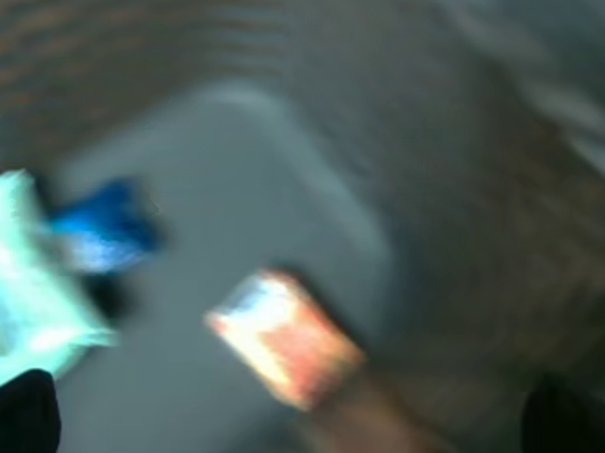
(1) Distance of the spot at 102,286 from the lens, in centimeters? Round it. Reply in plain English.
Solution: Along the camera's viewing axis, the spot at 102,286 is 39 centimeters out.
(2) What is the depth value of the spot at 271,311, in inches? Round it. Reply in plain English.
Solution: The camera is separated from the spot at 271,311 by 15 inches.
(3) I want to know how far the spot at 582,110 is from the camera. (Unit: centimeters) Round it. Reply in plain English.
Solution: The spot at 582,110 has a depth from the camera of 23 centimeters.
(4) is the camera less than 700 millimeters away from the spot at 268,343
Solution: yes
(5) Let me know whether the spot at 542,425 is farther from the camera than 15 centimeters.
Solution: no
